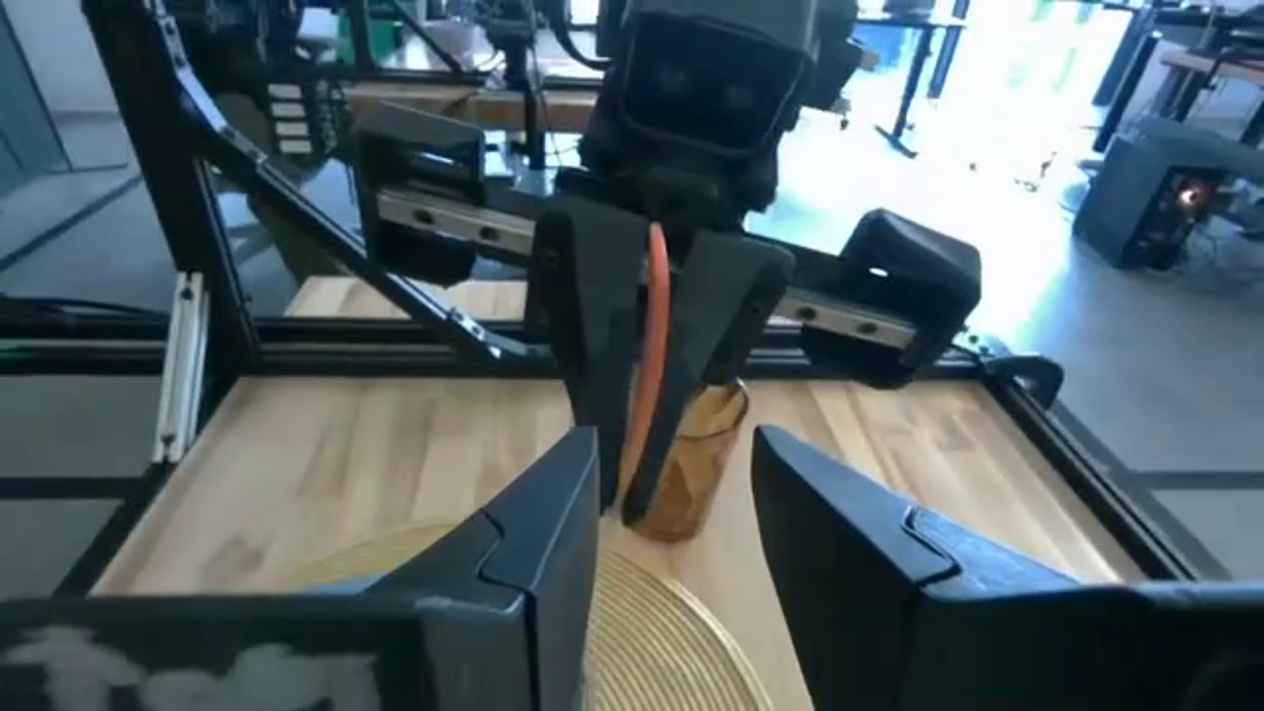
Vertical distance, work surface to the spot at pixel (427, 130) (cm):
32.2
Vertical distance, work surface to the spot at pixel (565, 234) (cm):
30.4
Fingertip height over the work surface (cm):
30.2
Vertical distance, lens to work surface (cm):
38.0
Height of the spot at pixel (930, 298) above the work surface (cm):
28.6
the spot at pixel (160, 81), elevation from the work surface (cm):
25.0
